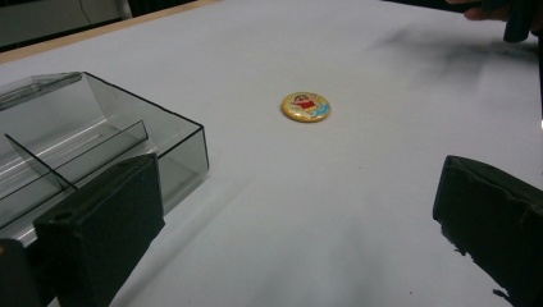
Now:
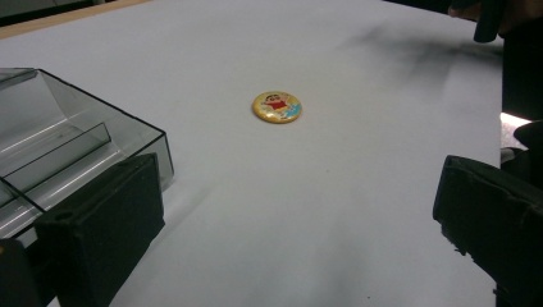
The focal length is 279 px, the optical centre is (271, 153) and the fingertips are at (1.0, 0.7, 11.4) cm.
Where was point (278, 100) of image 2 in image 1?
[307, 100]
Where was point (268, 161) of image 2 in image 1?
[298, 159]
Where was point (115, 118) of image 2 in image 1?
[154, 115]
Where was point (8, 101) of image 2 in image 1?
[54, 103]
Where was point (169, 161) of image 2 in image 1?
[205, 156]
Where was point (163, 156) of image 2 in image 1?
[198, 151]
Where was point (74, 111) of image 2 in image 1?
[115, 111]
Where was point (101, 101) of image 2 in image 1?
[142, 99]
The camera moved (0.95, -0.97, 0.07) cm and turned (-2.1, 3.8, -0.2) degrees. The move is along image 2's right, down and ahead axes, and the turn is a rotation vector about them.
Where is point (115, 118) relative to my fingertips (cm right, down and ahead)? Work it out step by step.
In image 1: (154, 115)
Lens distortion: small
Corrected for the turn = (154, 115) rotated by (2.1, -3.8, 0.2) degrees = (131, 103)
Disparity in x = 131 − 115 = 16 px
Pixels from centre = 131 − 271 = -140 px
Depth = (focal length × move right − pixels from centre × move ahead) / disparity = (279 × 0.95 − (-140) × 0.07) / 16 = (265.05 − (-9.8)) / 16 = 274.85 / 16 = 17.2 cm
Right of the camera = (x − centre x) × depth / focal length = (115 − 271) × 17.2 / 279 = -9.6 cm
Down from the camera = (y − centre y) × depth / focal length = (118 − 153) × 17.2 / 279 = -2.2 cm
Offset = (right, down, depth) − fingertips = (-9.6, -2.2, 17.2) − (1.0, 0.7, 11.4) = (-10.6, -2.9, 5.8) cm
Between the fingers? no
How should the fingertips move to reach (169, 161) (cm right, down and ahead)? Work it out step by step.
In image 1: (205, 156)
Lens distortion: small
Corrected for the turn = (205, 156) rotated by (2.1, -3.8, 0.2) degrees = (185, 145)
Disparity in x = 185 − 169 = 16 px
Pixels from centre = 185 − 271 = -86 px
Depth = (focal length × move right − pixels from centre × move ahead) / disparity = (279 × 0.95 − (-86) × 0.07) / 16 = (265.05 − (-6.02)) / 16 = 271.07 / 16 = 16.9 cm
Right of the camera = (x − centre x) × depth / focal length = (169 − 271) × 16.9 / 279 = -6.2 cm
Down from the camera = (y − centre y) × depth / focal length = (161 − 153) × 16.9 / 279 = 0.5 cm
Offset = (right, down, depth) − fingertips = (-6.2, 0.5, 16.9) − (1.0, 0.7, 11.4) = (-7.2, -0.2, 5.5) cm
Between the fingers? no
